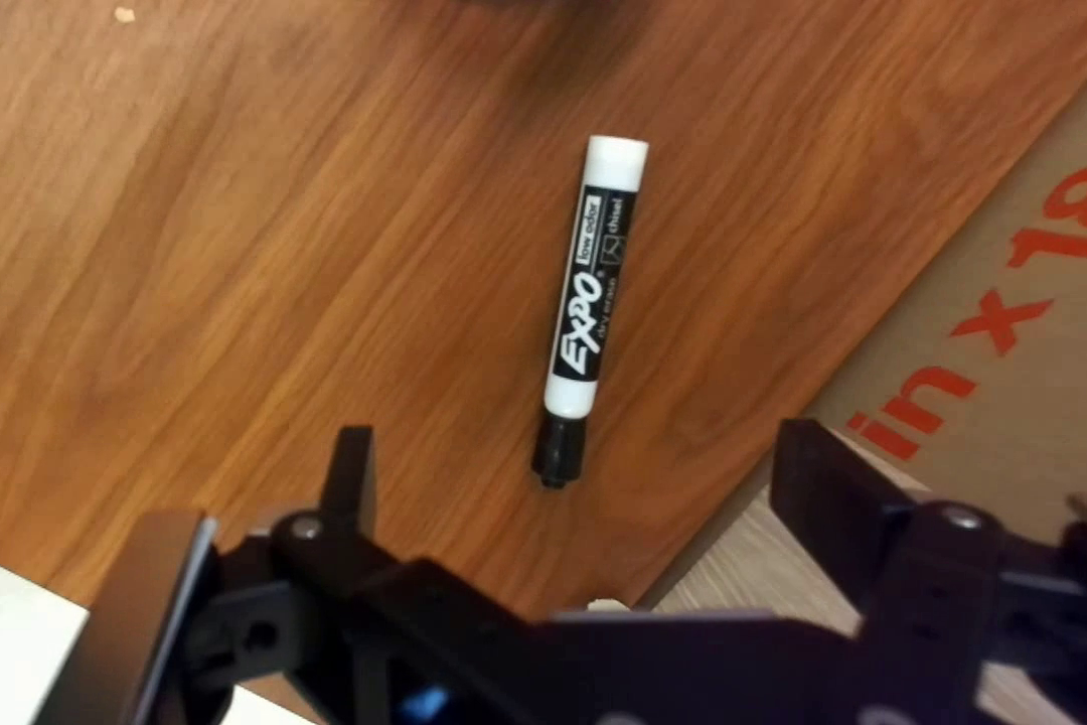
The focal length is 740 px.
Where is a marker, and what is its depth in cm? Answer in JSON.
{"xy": [617, 154], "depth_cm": 22.9}
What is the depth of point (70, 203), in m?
0.231
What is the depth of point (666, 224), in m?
0.247
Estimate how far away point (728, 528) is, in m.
0.271
